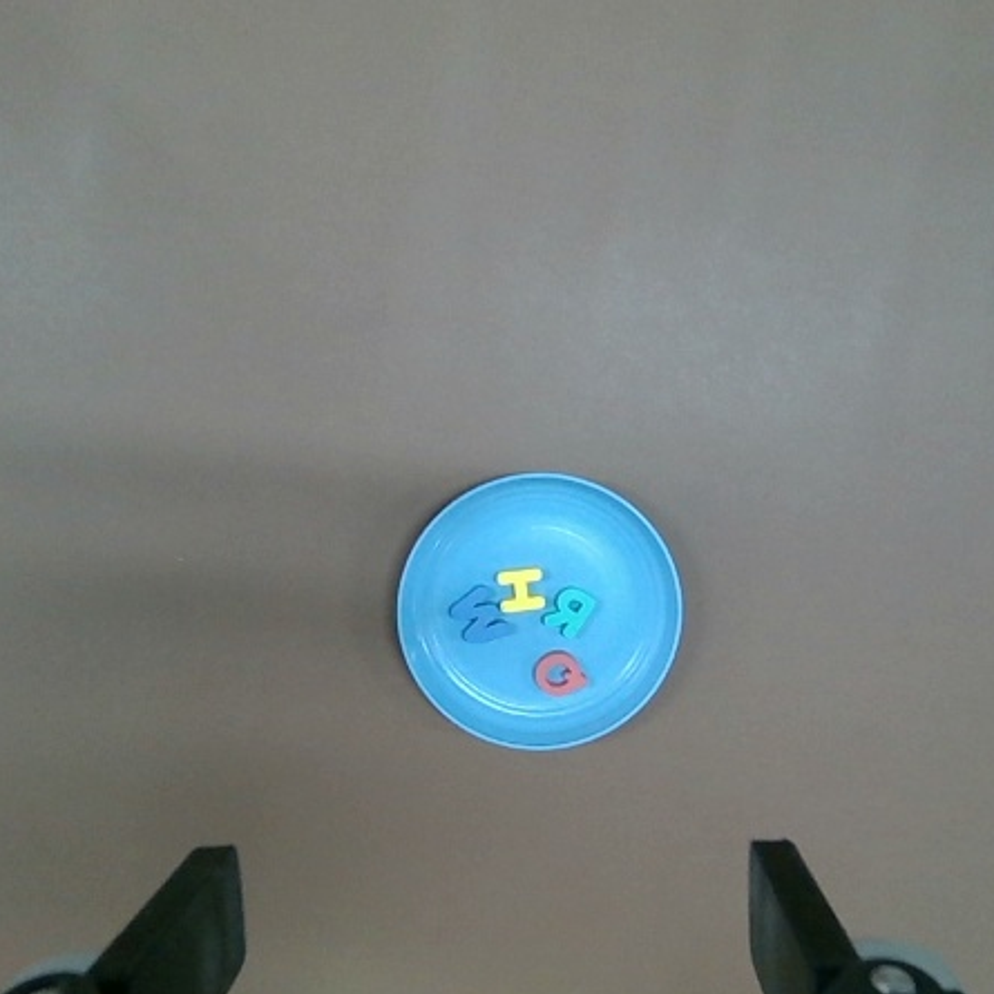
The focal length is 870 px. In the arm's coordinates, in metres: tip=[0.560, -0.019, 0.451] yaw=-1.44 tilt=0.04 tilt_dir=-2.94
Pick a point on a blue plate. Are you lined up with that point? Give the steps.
Blue plate: at (541, 597)
Spot straight below the gripper: (530, 525)
Offset right in the picture: about 0.007 m
Offset up in the picture: about -0.050 m
Picture right, in the arm's axes = (cos(yaw), sin(yaw)) = (cos(-1.44), sin(-1.44)) = (0.130, -0.991)
Picture up, in the arm's axes = (-sin(yaw), cos(yaw)) = (0.991, 0.130)
Move = offset right * picture right + offset up * picture up = 0.007 * (0.130, -0.991) + (-0.050) * (0.991, 0.130) = (-0.049, -0.013) m
Target = tip + move = (0.560, -0.019) + (-0.049, -0.013) = (0.511, -0.032) m
Length of the move = sqrt((-0.049)^2 + (-0.013)^2) = 0.051 m
Lined up (within 0.02 m)? 0.051 >= 0.02, so no
